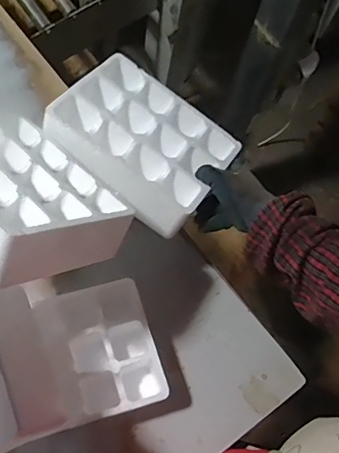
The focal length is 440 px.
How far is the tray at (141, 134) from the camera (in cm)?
64.5
